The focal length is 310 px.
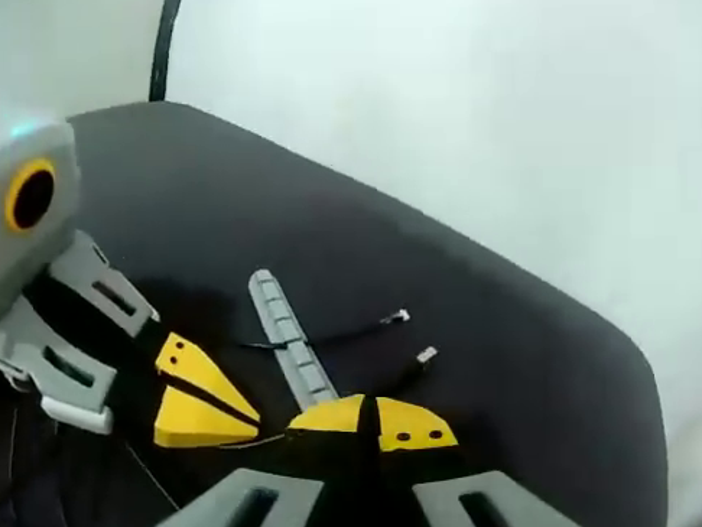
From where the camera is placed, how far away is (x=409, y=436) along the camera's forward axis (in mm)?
81

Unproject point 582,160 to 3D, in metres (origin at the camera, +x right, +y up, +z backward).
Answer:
(0.245, 0.110, -0.243)

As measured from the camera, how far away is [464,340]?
0.212m

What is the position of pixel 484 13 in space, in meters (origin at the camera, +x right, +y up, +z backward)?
(0.147, 0.287, -0.237)

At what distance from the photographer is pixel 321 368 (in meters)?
0.162

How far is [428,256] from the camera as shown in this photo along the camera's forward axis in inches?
11.69

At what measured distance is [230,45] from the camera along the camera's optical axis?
47.7 cm

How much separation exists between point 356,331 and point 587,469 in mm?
197

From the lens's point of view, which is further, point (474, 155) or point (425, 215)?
point (425, 215)

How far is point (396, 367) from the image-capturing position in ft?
0.593

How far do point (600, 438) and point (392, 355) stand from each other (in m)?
0.183

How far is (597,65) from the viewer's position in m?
0.189

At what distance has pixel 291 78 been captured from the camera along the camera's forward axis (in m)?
0.426

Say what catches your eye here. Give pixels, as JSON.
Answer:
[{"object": "dark vertical strip", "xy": [172, 10]}]

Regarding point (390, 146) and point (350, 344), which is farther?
point (390, 146)

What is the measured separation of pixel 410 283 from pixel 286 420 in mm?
156

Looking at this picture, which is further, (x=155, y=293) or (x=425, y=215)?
(x=425, y=215)

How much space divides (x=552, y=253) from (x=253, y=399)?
336mm
